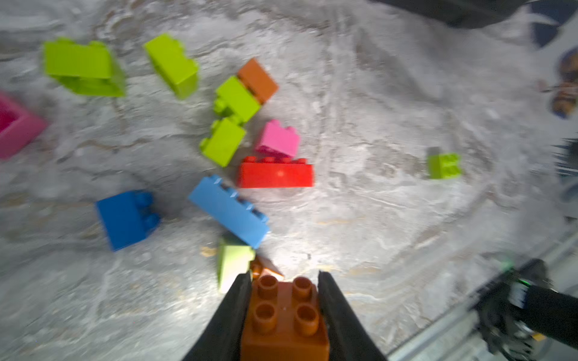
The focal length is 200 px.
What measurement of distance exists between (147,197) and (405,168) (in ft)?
0.912

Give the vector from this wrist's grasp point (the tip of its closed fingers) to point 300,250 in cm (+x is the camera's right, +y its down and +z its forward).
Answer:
(1.6, 2.5, 10.8)

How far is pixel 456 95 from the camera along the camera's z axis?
0.299m

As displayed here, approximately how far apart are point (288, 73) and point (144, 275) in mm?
211

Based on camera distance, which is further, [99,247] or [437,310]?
[437,310]

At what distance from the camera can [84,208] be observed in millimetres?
148

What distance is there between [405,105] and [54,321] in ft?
1.255

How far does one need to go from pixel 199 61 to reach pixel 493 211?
449mm

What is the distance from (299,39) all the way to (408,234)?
0.252m

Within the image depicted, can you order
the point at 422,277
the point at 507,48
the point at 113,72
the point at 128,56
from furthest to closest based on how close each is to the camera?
1. the point at 507,48
2. the point at 422,277
3. the point at 128,56
4. the point at 113,72

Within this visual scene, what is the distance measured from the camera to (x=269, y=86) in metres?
0.167

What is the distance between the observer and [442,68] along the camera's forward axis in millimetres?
291

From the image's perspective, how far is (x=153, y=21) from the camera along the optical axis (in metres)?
0.168

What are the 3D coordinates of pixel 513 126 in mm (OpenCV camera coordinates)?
(392, -70, 346)

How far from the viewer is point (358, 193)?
0.757 feet

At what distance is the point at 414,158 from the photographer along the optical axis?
26.3cm

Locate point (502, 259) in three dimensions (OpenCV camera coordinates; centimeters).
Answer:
(34.2, 13.1, 31.6)

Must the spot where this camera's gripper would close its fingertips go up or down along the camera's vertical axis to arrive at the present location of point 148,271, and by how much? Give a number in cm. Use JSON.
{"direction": "down", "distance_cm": 2.4}

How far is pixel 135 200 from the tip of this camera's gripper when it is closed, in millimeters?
110

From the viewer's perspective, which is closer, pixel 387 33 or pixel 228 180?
pixel 228 180

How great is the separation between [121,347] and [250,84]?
0.696ft

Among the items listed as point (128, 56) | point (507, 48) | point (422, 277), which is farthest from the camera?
point (507, 48)

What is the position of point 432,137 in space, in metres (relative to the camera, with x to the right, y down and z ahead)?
(0.202, -0.042, 0.276)

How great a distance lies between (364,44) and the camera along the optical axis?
24.4cm

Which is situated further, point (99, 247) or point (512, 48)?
point (512, 48)

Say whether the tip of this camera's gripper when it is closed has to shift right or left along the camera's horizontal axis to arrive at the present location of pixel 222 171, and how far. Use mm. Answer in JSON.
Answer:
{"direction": "left", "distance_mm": 56}

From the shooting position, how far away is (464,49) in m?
0.311
